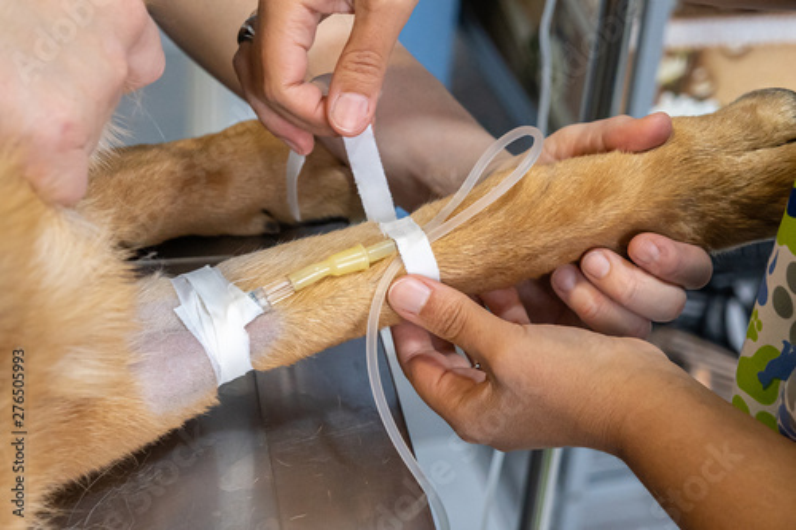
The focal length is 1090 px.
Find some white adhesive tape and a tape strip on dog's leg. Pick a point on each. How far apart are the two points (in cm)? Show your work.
White adhesive tape: at (217, 319), depth ≈ 39.9 cm
Tape strip on dog's leg: at (386, 206), depth ≈ 43.9 cm
Offset across the image ≈ 7.5 cm
Depth offset = 43.9 - 39.9 = 4.0 cm
Straight-line distance = √(offset across the image² + depth offset²) = √(7.5² + 4.0²) = 8.5 cm
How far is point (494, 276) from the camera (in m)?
0.426
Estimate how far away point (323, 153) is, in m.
0.520
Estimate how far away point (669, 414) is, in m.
0.360
